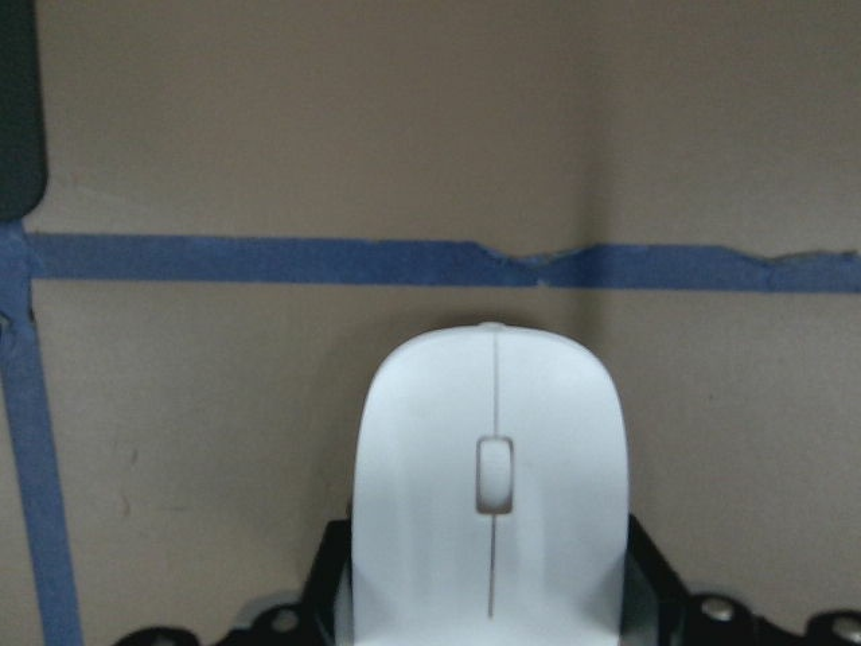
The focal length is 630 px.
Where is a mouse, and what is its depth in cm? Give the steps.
Position in the image: (491, 481)
Endpoints: (354, 484), (627, 484)
Span in pixels = 627 - 354 = 273 px
Actual span: about 5.6 cm
Distance = focal length * actual span / span in pixels = 630 * 5.6 / 273 = 12.9 cm
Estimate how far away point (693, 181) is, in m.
0.133
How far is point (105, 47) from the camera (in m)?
0.126
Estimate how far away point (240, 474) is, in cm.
15.2
